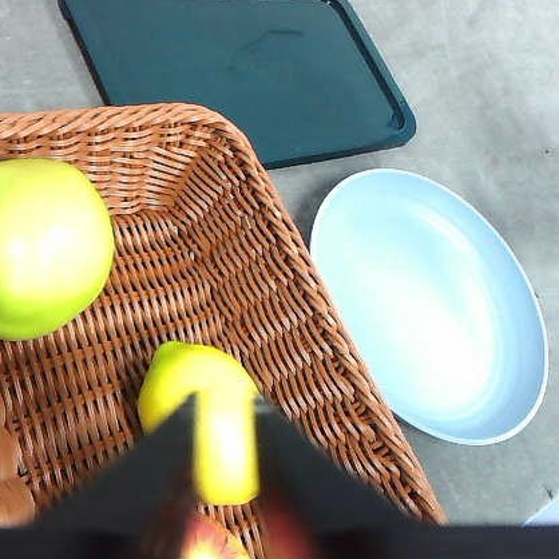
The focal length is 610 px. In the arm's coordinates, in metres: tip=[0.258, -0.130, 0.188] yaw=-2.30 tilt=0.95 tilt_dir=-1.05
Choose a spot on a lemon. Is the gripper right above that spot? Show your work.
Lemon: at (181, 373)
Where the gripper would land: (64, 533)
Error right in the picture: about 0.032 m
Error up in the picture: about 0.059 m
Picture right, in the arm's axes = (cos(yaw), sin(yaw)) = (cos(-2.30), sin(-2.30)) = (-0.666, -0.746)
Picture up, in the arm's axes = (-sin(yaw), cos(yaw)) = (0.746, -0.666)
Move = error right * picture right + error up * picture up = 0.032 * (-0.666, -0.746) + 0.059 * (0.746, -0.666) = (0.023, -0.063) m
Target = tip + move = (0.258, -0.130) + (0.023, -0.063) = (0.281, -0.193) m
Length of the move = sqrt(0.023^2 + (-0.063)^2) = 0.067 m
Lined up (within 0.02 m)? 0.067 >= 0.02, so no
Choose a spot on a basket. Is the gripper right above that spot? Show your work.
Basket: at (189, 139)
Where the gripper would land: (64, 533)
Error right in the picture: about 0.032 m
Error up in the picture: about 0.199 m
Picture right, in the arm's axes = (cos(yaw), sin(yaw)) = (cos(-2.30), sin(-2.30)) = (-0.666, -0.746)
Picture up, in the arm's axes = (-sin(yaw), cos(yaw)) = (0.746, -0.666)
Move = error right * picture right + error up * picture up = 0.032 * (-0.666, -0.746) + 0.199 * (0.746, -0.666) = (0.127, -0.156) m
Target = tip + move = (0.258, -0.130) + (0.127, -0.156) = (0.385, -0.286) m
Length of the move = sqrt(0.127^2 + (-0.156)^2) = 0.201 m
Lined up (within 0.02 m)? 0.201 >= 0.02, so no
